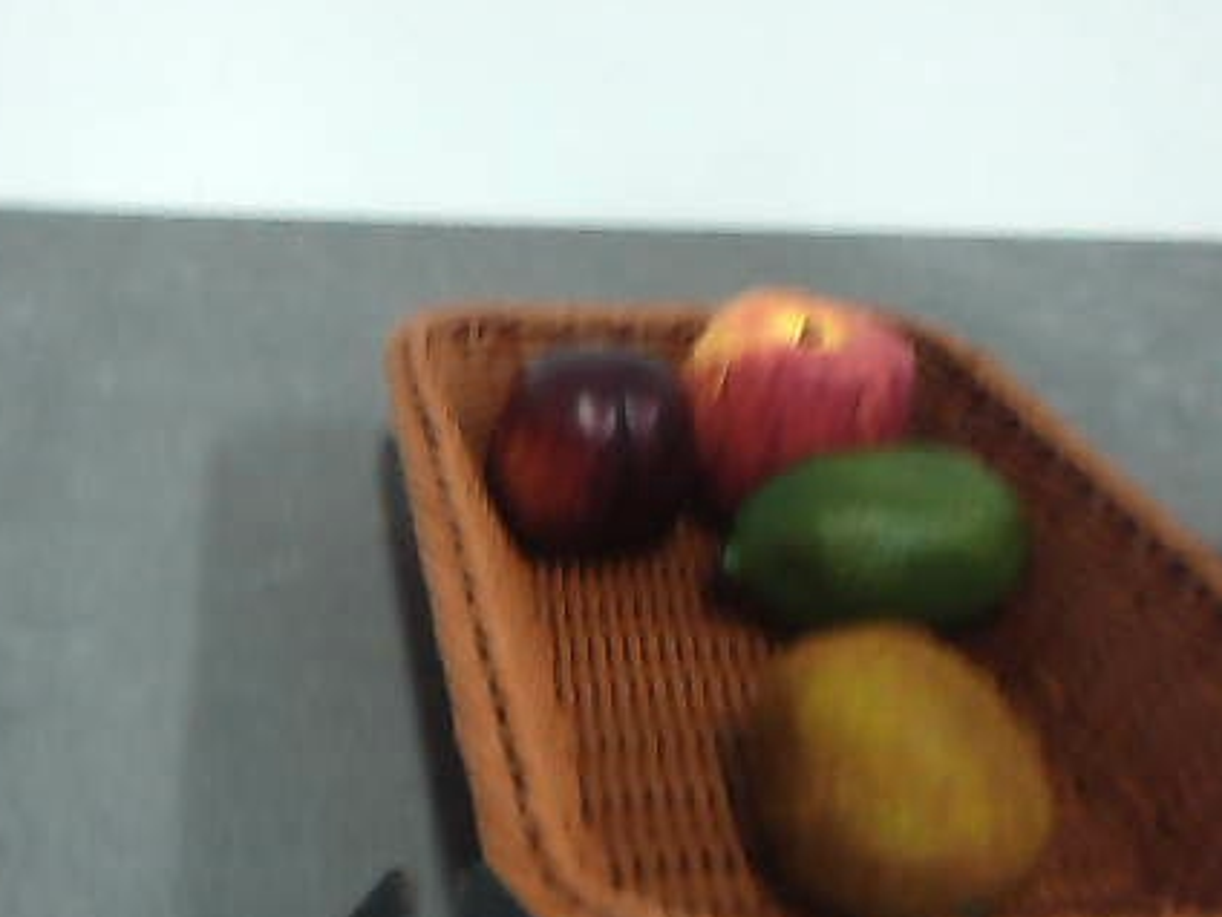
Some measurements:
**Of the red apple and the golden fruit, is the red apple the one that isn't nearer the camera?**
yes

**Does a tool sliding straight from the red apple to the dark purple fruit at pixel column 592, row 445 move toward the image's left edge?**
yes

**From the camera's viewpoint, would 'go left of the dark purple fruit at pixel column 592, row 445' be a good hint for finding the red apple?**
no

**If the gripper traveled in a straight line from the camera to each object, which trip would be shorter, the red apple or the golden fruit?**
the golden fruit

**Would pulling the golden fruit to the left bring it closer to the centre of the photo?**
yes

